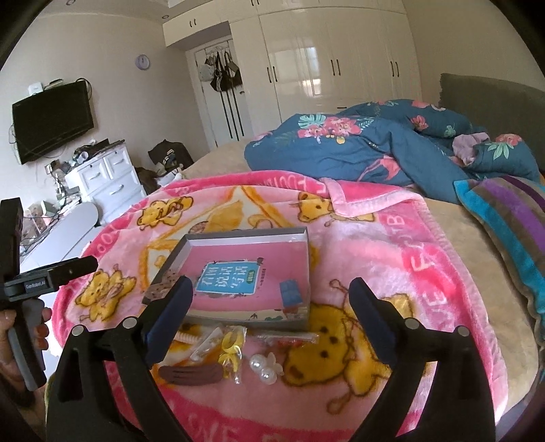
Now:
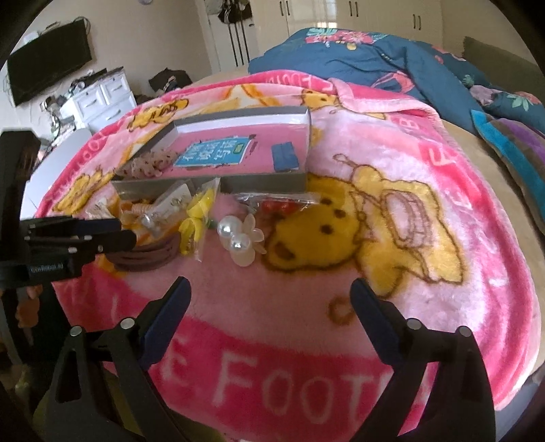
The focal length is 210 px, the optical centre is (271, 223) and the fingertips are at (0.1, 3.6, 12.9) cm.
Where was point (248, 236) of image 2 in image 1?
[272, 369]
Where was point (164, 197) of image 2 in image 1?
[204, 338]
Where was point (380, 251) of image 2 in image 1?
[361, 366]
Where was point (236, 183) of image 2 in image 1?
[257, 327]
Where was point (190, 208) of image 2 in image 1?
[226, 347]
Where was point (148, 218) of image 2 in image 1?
[194, 354]
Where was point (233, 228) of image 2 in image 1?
[261, 364]
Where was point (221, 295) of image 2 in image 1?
[257, 403]
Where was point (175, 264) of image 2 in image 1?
[219, 383]
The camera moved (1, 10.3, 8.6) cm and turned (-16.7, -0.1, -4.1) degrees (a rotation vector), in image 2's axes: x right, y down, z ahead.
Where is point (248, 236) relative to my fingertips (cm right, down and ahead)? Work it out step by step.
Same point in image 1: (272, 369)
Lens distortion: too large to triangulate
Depth ≈ 17.3 cm
Right of the camera = (x - centre x) * depth / focal length = (248 - 271) * 17.3 / 210 = -1.9 cm
Down from the camera = (y - centre y) * depth / focal length = (236 - 223) * 17.3 / 210 = 1.1 cm
Offset = (right, down, depth) - fingertips = (-1.9, 1.1, 17.3) - (0.1, 3.6, 12.9) = (-2.0, -2.5, 4.4) cm
Is that point where the fingertips would close? no
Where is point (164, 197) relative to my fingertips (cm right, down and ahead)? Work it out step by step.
Same point in image 1: (204, 338)
Lens distortion: too large to triangulate
Depth ≈ 20.0 cm
Right of the camera ≈ -11.3 cm
Down from the camera ≈ -2.7 cm
Offset = (right, down, depth) - fingertips = (-11.3, -2.7, 20.0) - (0.1, 3.6, 12.9) = (-11.4, -6.3, 7.1) cm
Is that point where the fingertips would close? no
